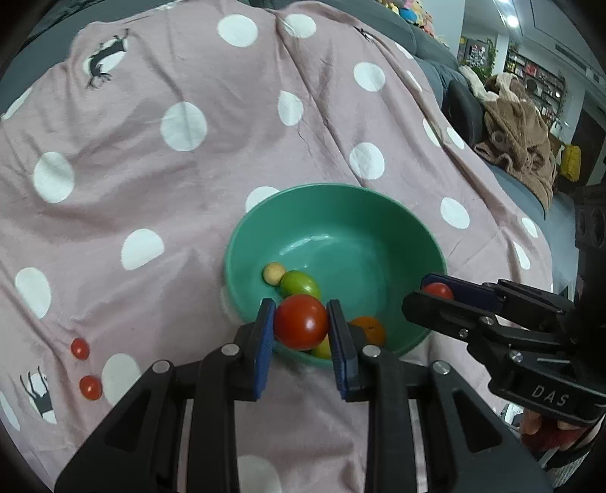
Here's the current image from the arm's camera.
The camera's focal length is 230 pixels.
- What's farther from the viewpoint: the spot at (239,191) or the spot at (202,325)? Answer in a sentence.
- It would be the spot at (239,191).
- Could you estimate how far the spot at (325,48) is from the camera? Tell me briefly.
- 322 mm or so.
- Distance, the spot at (381,203) to the spot at (202,325)? Tell me briefly.
- approx 242 mm
- Say how far the spot at (325,48) is from the spot at (447,191). Tell me briefly.
- ~369 mm
